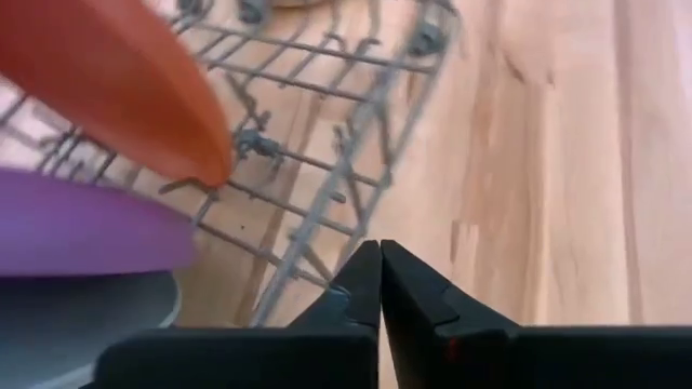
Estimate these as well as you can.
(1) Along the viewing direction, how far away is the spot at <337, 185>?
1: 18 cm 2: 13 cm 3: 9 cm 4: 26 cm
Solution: 4
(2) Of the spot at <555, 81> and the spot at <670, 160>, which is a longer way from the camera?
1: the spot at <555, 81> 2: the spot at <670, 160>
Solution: 1
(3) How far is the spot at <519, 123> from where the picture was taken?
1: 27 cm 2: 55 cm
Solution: 1
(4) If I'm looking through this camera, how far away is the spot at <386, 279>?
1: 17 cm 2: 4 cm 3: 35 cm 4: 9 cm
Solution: 4
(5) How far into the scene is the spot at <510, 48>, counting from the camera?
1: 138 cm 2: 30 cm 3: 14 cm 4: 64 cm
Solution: 2
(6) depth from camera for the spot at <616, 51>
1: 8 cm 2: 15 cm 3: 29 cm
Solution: 3
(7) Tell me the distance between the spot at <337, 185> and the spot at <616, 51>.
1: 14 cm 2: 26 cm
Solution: 2
